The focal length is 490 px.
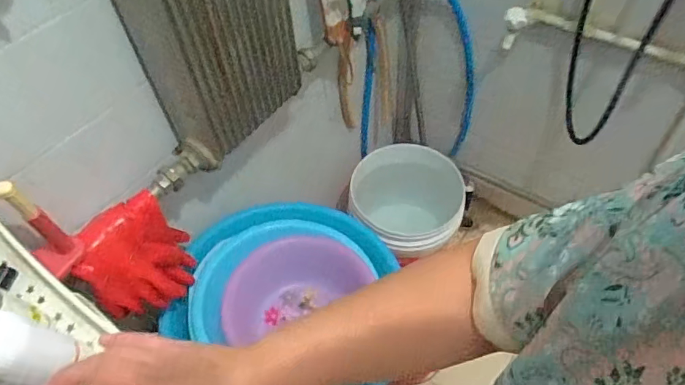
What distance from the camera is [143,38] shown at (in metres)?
0.700

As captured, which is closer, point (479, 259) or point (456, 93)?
point (479, 259)

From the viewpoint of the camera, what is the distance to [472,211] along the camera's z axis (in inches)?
63.63

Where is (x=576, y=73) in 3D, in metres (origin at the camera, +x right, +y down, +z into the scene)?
(0.533, -0.270, 1.114)

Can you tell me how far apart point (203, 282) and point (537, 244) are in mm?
733

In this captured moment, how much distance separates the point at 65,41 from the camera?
2.180ft

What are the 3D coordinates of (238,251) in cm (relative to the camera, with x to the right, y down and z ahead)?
(-20.6, 11.6, 97.4)

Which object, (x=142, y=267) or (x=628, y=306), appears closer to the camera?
(x=628, y=306)

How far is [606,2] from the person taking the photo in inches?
37.87

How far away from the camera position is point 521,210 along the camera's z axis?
1.572m

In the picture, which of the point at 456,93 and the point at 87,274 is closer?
the point at 87,274

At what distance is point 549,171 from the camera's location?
4.717 feet

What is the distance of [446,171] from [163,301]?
0.891 meters

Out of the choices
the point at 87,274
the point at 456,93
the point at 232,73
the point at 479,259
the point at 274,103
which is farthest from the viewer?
the point at 456,93

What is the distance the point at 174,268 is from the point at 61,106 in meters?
0.330

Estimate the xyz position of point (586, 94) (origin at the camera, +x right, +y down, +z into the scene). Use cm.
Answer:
(56.5, -22.8, 113.4)

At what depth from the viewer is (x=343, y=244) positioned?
3.323 ft

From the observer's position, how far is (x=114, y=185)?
78.9 cm

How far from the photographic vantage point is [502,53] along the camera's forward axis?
109.6 cm

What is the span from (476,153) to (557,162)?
22.7cm

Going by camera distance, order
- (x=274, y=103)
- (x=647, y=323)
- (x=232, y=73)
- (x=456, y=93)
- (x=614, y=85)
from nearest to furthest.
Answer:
(x=647, y=323)
(x=232, y=73)
(x=274, y=103)
(x=614, y=85)
(x=456, y=93)

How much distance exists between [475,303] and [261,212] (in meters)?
0.738

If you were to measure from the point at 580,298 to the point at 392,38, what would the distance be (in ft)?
3.232
